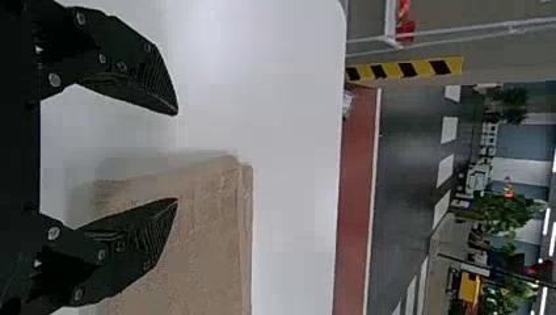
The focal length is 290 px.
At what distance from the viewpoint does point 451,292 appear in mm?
8142

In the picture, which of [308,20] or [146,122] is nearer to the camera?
[146,122]

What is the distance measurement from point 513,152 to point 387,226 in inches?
468.02

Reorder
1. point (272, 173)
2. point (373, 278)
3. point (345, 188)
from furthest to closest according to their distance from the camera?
1. point (373, 278)
2. point (345, 188)
3. point (272, 173)

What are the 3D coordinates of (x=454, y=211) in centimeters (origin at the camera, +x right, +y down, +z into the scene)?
(469.2, 148.3, 750.5)

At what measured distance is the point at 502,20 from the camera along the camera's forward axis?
1.493 m

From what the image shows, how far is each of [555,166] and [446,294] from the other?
738.1cm

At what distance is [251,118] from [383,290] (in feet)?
13.527

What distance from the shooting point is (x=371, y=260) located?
327.0 centimetres

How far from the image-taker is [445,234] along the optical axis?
684.4cm

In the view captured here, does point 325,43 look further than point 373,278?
No

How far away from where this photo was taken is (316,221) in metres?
0.492

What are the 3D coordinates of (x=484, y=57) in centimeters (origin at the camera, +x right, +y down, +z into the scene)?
(114.4, -55.0, 155.8)

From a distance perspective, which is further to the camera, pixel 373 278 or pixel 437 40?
pixel 373 278

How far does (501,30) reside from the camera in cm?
148.3

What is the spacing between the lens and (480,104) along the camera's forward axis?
11.104 meters

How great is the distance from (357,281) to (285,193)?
3.054m

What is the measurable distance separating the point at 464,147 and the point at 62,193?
1047.1 cm

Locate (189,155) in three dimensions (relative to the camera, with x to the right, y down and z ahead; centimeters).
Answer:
(-9.3, -0.1, 29.7)

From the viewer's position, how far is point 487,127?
12.275 metres

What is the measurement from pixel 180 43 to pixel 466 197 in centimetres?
962.8

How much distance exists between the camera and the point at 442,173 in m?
6.245

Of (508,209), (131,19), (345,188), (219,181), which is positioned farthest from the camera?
(508,209)
